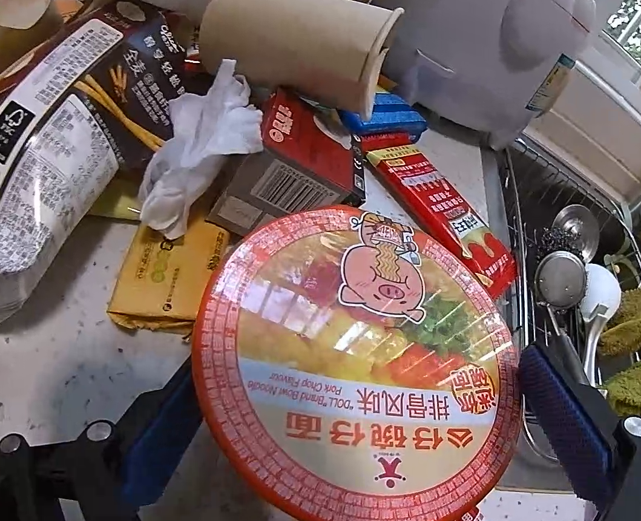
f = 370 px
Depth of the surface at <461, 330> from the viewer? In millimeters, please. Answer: It's 106 millimeters away.
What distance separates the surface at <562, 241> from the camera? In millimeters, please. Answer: Its depth is about 349 millimeters.
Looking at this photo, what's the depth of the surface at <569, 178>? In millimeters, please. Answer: Maybe 393 millimeters.
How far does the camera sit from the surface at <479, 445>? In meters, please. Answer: 0.086 meters.
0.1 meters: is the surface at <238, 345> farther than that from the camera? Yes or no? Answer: no
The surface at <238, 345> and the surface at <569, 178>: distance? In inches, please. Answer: My estimate is 18.7 inches.
